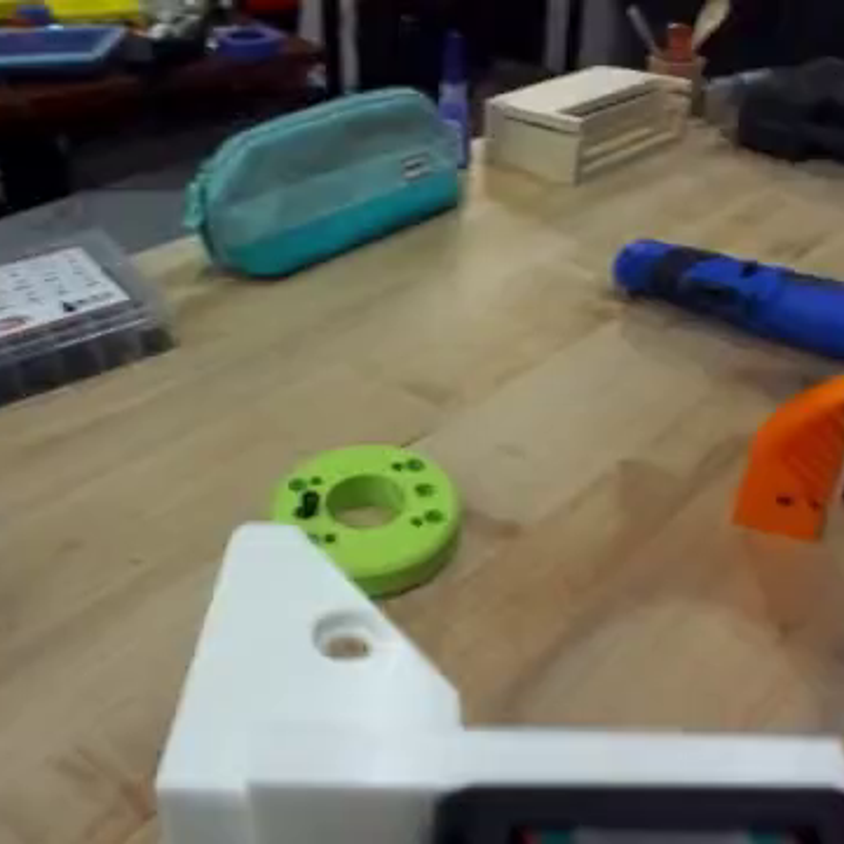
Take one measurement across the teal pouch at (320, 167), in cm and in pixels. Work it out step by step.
Actual size ≈ 10.2 cm
Opposite edges: (299, 114), (352, 247)
Apparent size = √((352 - 299)² + (247 - 114)²) = 143 px
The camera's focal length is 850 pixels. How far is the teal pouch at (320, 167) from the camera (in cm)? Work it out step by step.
Distance from the camera = focal length · actual size / apparent size = 850 · 10.2 / 143 = 60.6 cm
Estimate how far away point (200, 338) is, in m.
0.560
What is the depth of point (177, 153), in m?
1.761
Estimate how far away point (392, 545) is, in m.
0.381
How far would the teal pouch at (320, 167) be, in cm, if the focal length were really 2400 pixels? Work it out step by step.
Distance from the camera = focal length · actual size / apparent size = 2400 · 10.2 / 143 = 171.2 cm
